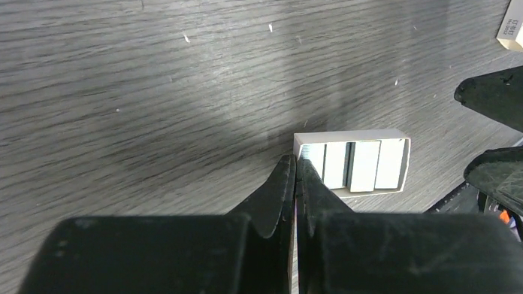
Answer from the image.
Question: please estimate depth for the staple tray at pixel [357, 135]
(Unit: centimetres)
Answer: roughly 15.1 centimetres

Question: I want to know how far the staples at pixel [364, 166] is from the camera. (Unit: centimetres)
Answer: roughly 15.1 centimetres

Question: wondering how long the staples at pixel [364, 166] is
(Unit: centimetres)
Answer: roughly 2.5 centimetres

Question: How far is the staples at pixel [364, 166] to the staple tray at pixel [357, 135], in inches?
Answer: roughly 0.6 inches

